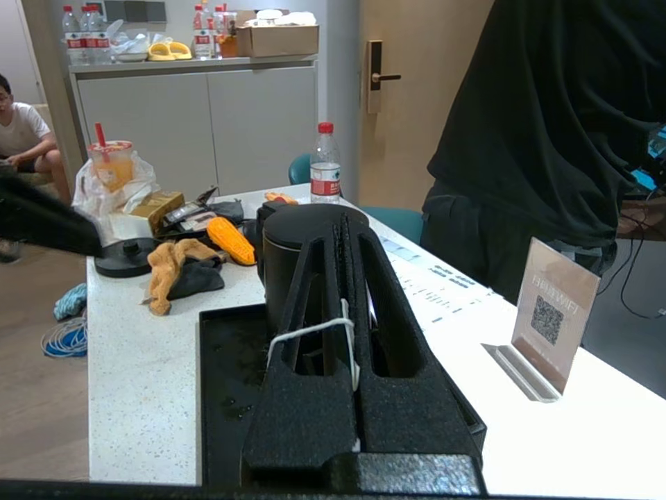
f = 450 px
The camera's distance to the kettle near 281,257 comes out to 18.6 inches.
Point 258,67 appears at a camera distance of 78.4 inches.
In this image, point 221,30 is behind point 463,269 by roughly 41.6 inches.
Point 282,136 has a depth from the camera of 85.0 inches.
